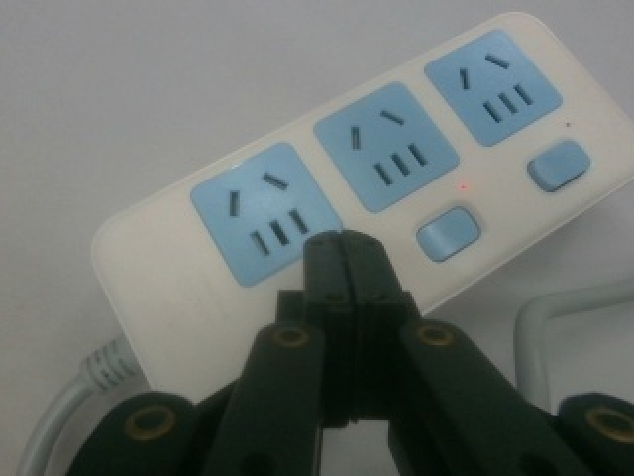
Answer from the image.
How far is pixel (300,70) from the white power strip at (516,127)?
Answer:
approximately 0.08m
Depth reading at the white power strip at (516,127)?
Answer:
approximately 0.14m
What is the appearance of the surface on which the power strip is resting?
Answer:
A plain, pale grey surface
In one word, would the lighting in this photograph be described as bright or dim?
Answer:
Dim
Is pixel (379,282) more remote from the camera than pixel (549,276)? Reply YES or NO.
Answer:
NO
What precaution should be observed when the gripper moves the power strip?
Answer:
It should be held by its outer casing, with the gripper kept clear of the socket openings.
